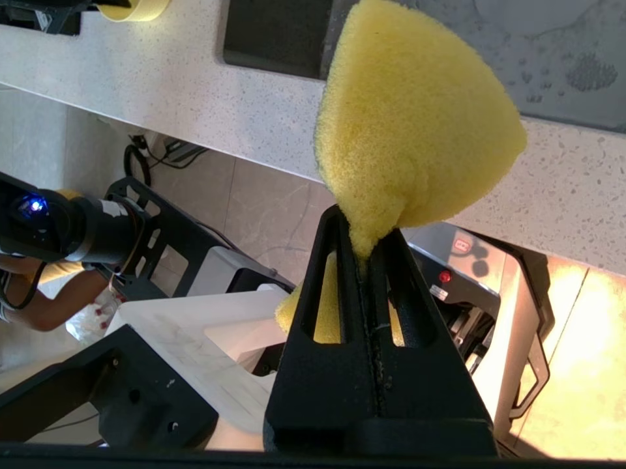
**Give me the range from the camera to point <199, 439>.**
Around 23.2cm.

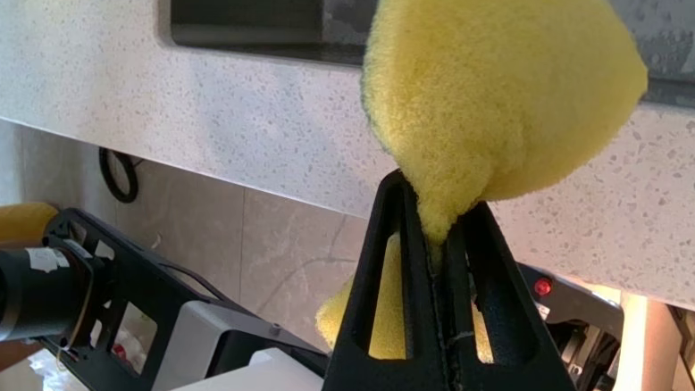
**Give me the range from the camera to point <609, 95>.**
Around 11.6cm.

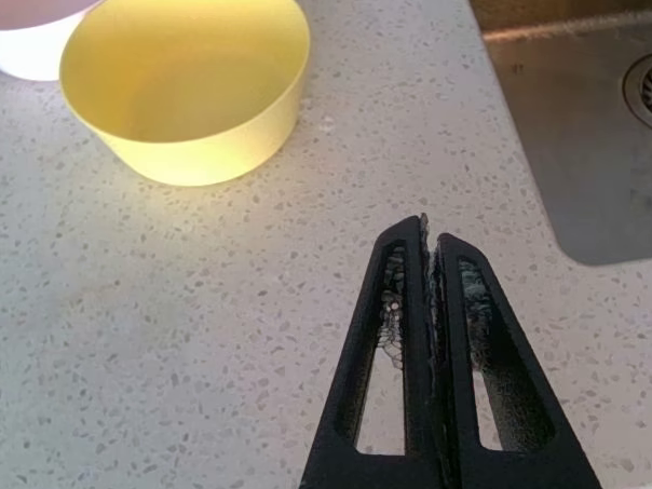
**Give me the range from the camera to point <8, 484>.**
Around 28.5cm.

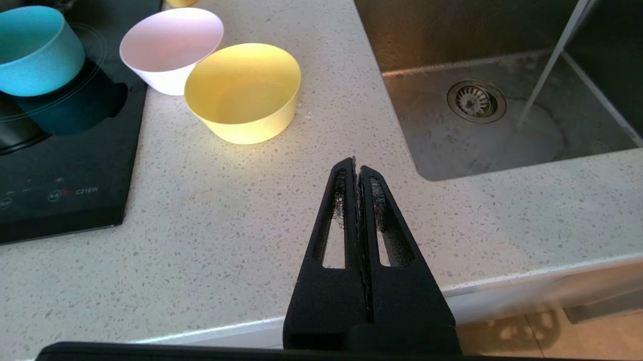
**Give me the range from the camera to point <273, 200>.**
Around 31.8cm.

